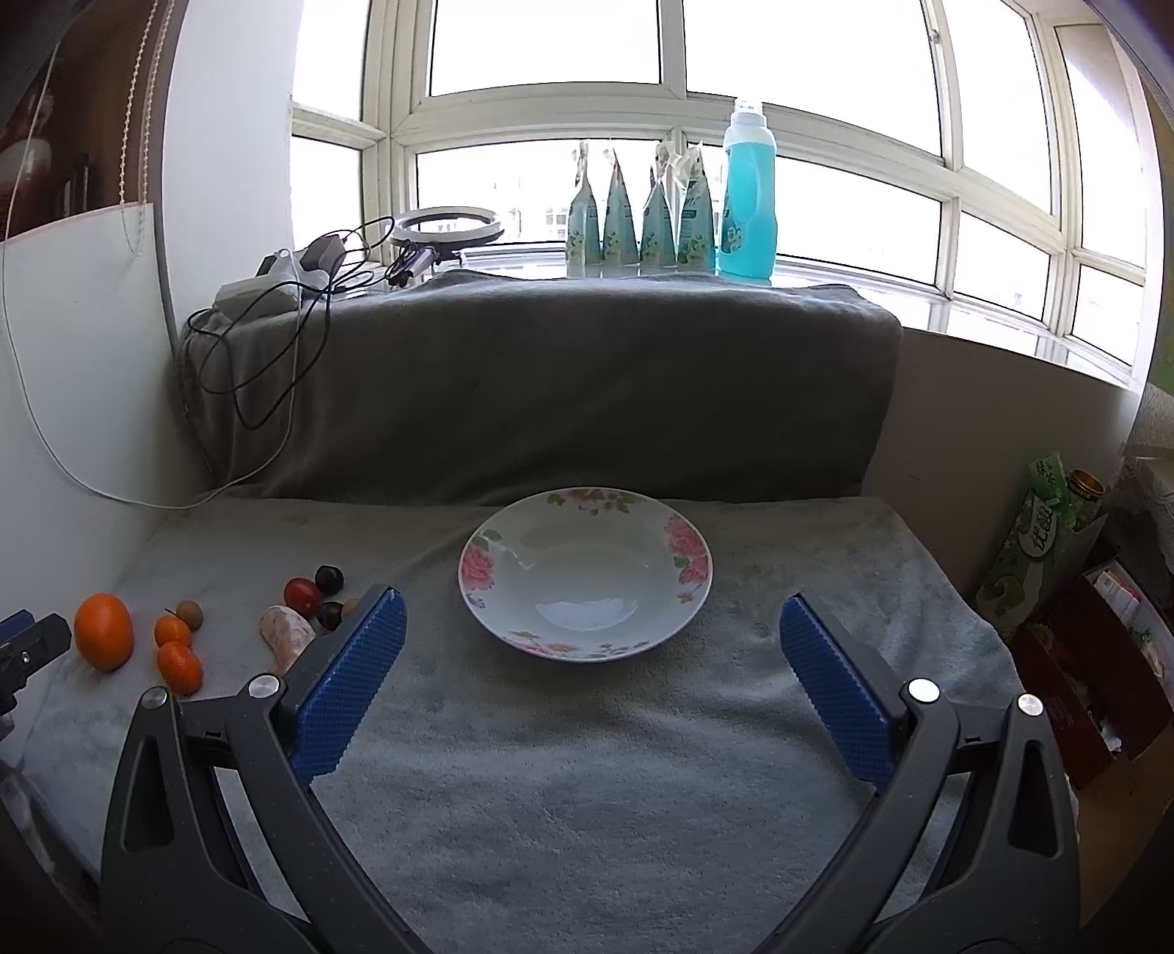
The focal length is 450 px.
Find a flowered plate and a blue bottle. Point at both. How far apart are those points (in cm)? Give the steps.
Flowered plate: at (577, 574), depth ≈ 34.1 cm
Blue bottle: at (748, 213), depth ≈ 58.7 cm
Gap across the image ≈ 53.2 cm
Depth gap = 58.7 - 34.1 = 24.6 cm
Distance = sqrt(gap across the image^2 + depth gap^2) = sqrt(53.2^2 + 24.6^2) = 58.6 cm
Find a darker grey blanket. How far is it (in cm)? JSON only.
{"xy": [467, 385], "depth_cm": 39.9}
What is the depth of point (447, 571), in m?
0.345
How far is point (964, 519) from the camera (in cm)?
47.3
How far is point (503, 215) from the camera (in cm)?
102.5
